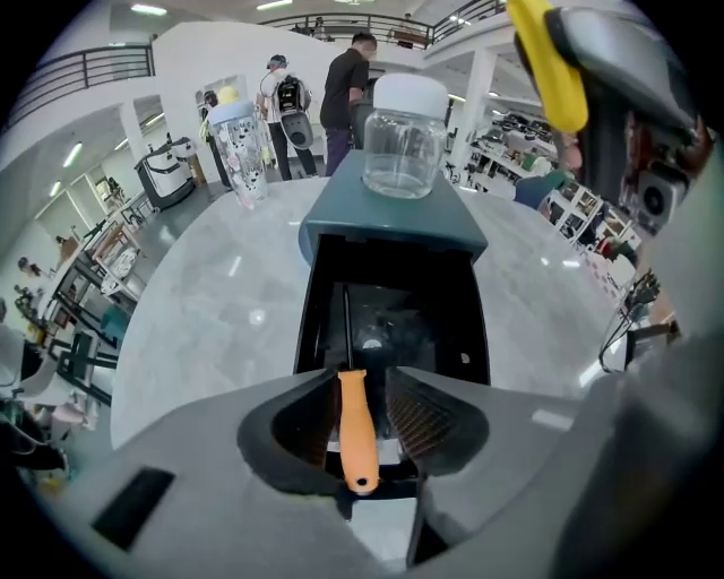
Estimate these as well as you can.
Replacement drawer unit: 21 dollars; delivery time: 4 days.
1. If you measured from the camera, how much farther would the spot at pixel <497, 275> be than the spot at pixel <431, 234>? Roughly is fine.
0.12 meters.
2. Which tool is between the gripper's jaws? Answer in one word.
Screwdriver
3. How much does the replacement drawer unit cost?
The replacement drawer unit costs 21 dollars.
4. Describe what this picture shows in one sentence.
A gripper holds an orange-handled screwdriver at an open black drawer on a round marble-look table, with a jar and a bottle nearby and people in a large workspace behind.
5. What's the distance to the orange-handled screwdriver near <359, 431> from the camera position? Roughly is fine.
0.10 meters.
6. quick check: the spot at pixel <223, 331> or the spot at pixel <253, 235> closer to cam?
The spot at pixel <223, 331>.
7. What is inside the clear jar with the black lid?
The clear jar's lid is white, not black, and the jar looks empty.
